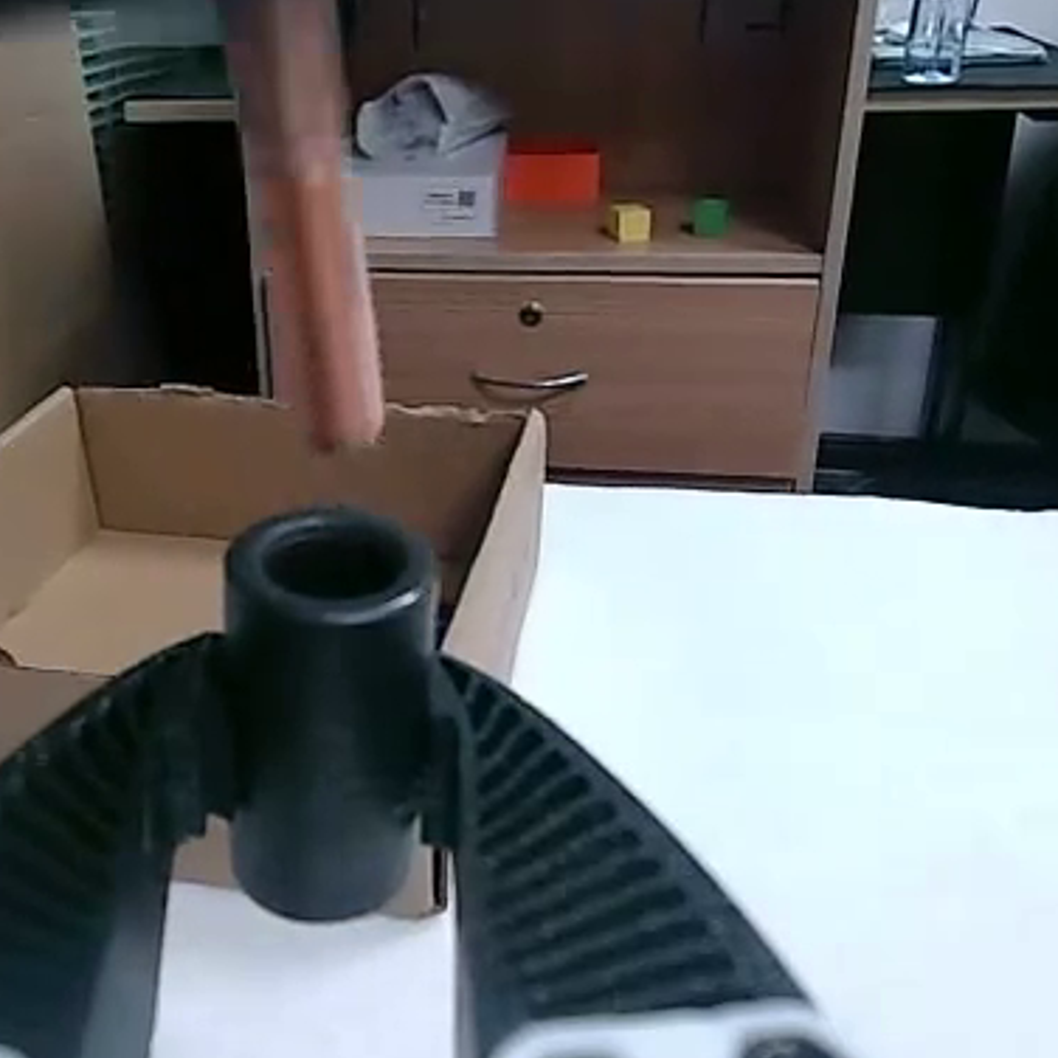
[request] How broad is the black sleeve?
[reply] 0.021 m
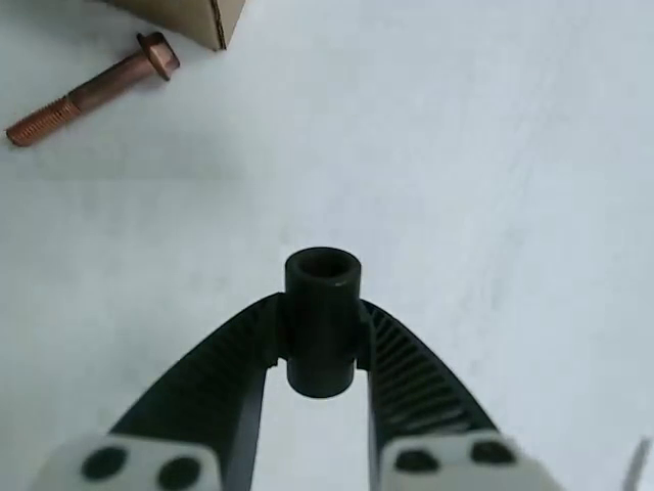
[request] How broad is the upright black sleeve?
[reply] 0.022 m
